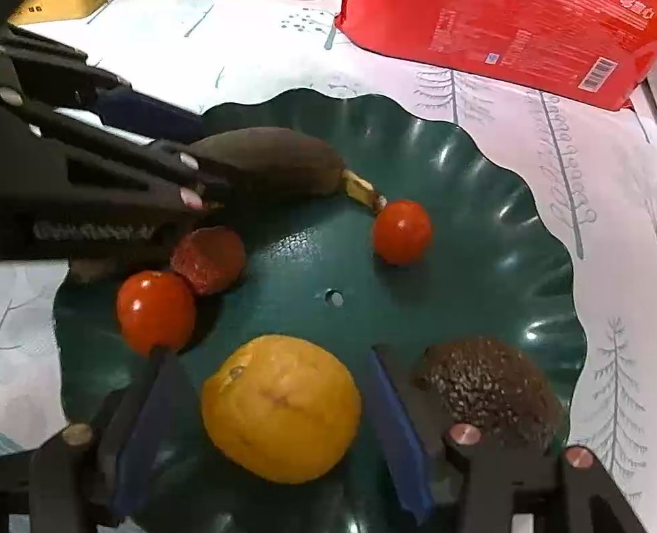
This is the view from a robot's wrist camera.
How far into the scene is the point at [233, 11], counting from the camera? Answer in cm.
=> Looks like 30.9 centimeters.
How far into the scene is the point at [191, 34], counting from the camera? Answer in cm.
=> Looks like 28.8 centimeters.
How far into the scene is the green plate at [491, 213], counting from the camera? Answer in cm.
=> Looks like 20.8 centimeters.
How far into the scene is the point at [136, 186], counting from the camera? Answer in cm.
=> Looks like 9.2 centimeters.
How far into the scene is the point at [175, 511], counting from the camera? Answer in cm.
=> Looks like 12.7 centimeters.
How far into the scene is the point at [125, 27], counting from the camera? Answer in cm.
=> Looks like 29.1 centimeters.
